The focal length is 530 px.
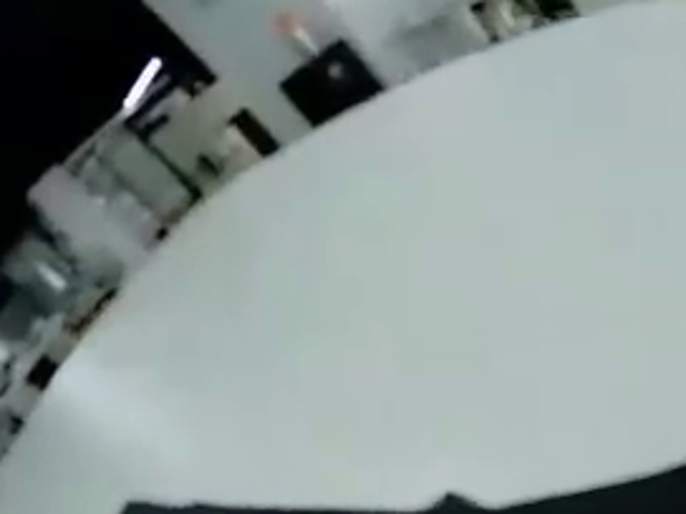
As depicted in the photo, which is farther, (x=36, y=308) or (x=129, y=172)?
(x=129, y=172)

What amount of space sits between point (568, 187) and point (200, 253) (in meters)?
0.765

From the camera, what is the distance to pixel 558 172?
1.151ft

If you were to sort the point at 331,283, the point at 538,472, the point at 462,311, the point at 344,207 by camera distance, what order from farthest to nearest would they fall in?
the point at 344,207
the point at 331,283
the point at 462,311
the point at 538,472

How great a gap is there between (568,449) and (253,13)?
279.7cm

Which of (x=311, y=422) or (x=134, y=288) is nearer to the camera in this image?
(x=311, y=422)

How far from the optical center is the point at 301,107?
2.575m

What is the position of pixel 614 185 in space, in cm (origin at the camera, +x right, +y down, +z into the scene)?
(16.3, -5.4, 29.7)

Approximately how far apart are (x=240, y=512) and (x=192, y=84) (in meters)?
3.240

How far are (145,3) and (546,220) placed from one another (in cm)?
327.7

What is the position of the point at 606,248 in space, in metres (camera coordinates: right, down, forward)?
(0.136, -0.012, 0.254)

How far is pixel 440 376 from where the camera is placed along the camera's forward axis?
0.257 metres

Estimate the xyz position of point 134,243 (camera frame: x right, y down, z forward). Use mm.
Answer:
(-2185, -256, 5353)

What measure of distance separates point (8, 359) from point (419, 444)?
5641 millimetres

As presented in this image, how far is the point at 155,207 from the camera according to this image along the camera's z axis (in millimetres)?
5491

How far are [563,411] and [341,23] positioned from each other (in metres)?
2.486

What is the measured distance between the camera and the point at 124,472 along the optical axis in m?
0.435

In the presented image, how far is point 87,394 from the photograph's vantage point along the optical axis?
809 millimetres

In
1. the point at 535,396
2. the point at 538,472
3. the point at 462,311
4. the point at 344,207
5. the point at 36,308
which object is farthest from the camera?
the point at 36,308

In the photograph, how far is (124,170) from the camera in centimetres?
536.5

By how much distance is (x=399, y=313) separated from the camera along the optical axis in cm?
33.0

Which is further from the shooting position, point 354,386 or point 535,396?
point 354,386

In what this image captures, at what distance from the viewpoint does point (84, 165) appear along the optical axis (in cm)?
516.3
